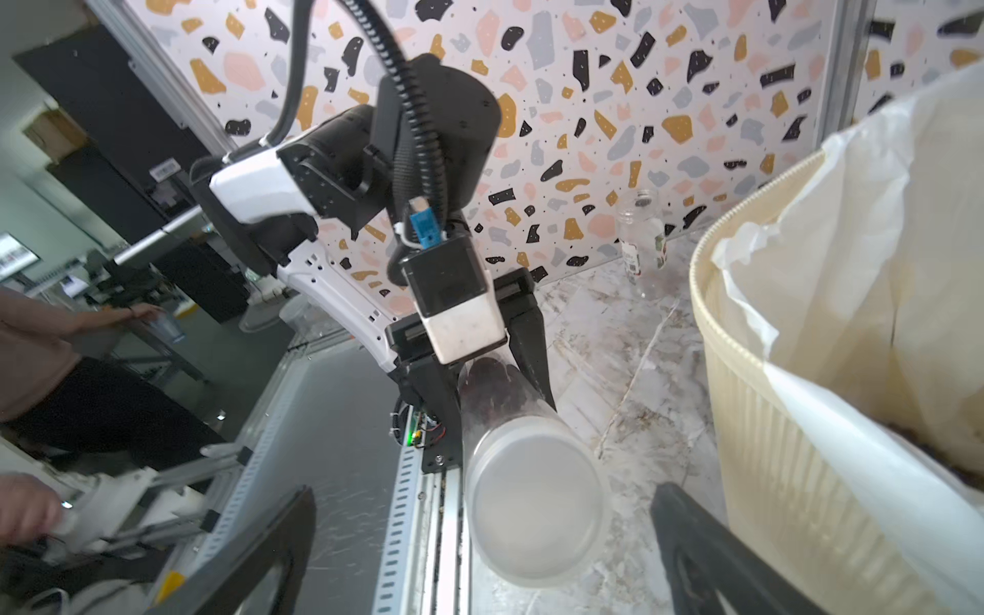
Compared with the jaws, the ribbed cream bin near (797, 515) is off to the right.
The Euclidean distance from the gripper fingertips to the white lid near (538, 505) is 1.5 inches.
Projected onto the approach axis, the distance from the fingertips to the ribbed cream bin near (797, 515) comes to 2.2 inches.
